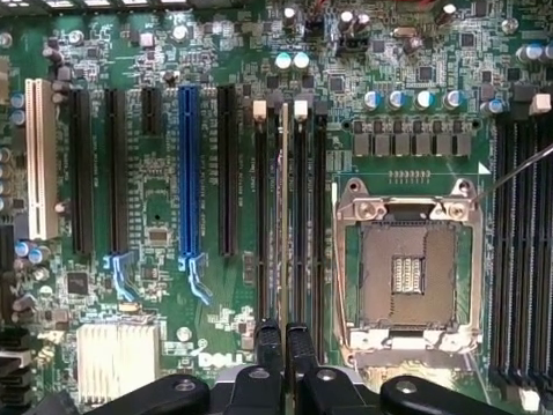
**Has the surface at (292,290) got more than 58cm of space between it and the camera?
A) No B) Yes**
A) No

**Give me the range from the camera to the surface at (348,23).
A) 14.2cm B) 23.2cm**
B) 23.2cm

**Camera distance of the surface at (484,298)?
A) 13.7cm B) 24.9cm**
B) 24.9cm

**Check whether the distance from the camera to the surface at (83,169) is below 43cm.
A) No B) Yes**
B) Yes

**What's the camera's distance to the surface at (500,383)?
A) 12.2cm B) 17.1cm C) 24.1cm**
C) 24.1cm

